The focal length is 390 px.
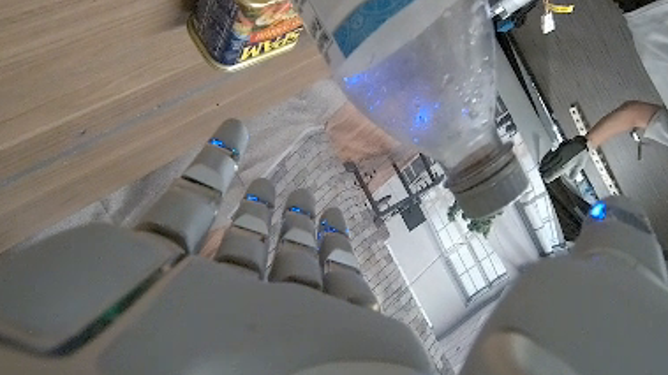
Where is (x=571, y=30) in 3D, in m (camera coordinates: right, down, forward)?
(1.157, -0.703, 1.778)

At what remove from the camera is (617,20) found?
5.310 ft

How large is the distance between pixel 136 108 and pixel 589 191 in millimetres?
2320

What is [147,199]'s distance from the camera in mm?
745

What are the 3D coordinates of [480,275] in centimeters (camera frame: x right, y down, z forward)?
(40.3, 22.3, 102.8)

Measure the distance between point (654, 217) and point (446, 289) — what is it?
1.632m

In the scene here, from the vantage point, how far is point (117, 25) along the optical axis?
1.018 feet

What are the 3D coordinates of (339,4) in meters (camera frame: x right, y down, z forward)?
(0.003, -0.058, 0.134)

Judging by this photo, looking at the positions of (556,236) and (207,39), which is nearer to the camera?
(207,39)

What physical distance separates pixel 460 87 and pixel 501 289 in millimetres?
1054

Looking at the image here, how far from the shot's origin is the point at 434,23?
0.419ft

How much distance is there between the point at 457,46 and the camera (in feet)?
0.428

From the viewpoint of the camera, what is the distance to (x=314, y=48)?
64.5cm

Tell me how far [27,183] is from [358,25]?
1.600 feet

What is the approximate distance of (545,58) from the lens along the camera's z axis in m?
1.937

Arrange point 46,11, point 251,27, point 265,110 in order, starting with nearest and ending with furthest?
point 46,11
point 251,27
point 265,110

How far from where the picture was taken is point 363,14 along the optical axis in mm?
130

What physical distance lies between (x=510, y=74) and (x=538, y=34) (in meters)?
0.243

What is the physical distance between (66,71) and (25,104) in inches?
1.68

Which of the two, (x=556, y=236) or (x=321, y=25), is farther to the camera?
(x=556, y=236)

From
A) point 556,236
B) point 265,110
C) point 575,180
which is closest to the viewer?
point 265,110

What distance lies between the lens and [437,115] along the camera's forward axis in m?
0.141

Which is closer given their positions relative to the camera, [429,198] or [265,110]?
[265,110]
